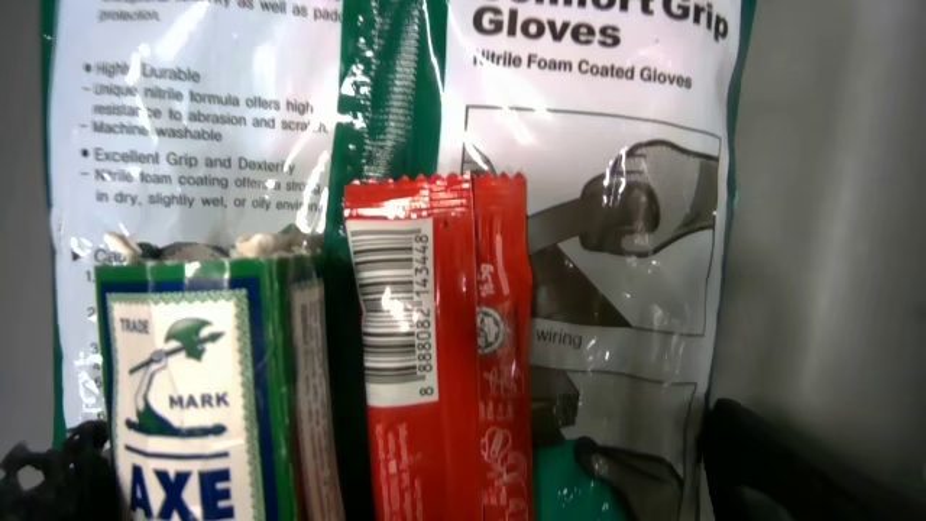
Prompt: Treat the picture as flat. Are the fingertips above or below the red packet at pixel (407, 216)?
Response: below

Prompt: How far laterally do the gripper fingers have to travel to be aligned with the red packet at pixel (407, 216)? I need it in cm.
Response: left: 0.8 centimetres

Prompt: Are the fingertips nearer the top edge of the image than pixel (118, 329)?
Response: no

